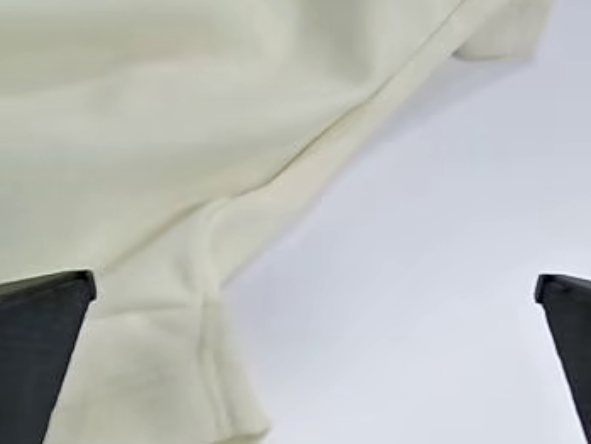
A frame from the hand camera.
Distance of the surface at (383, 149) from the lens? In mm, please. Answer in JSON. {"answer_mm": 172}
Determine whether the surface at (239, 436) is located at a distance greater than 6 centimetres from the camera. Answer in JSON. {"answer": true}
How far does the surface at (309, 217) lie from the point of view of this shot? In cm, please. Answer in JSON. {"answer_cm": 15.5}
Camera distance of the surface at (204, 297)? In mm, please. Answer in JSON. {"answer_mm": 134}
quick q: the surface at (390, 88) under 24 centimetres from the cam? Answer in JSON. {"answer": true}
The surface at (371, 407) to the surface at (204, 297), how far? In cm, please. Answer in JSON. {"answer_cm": 5.7}
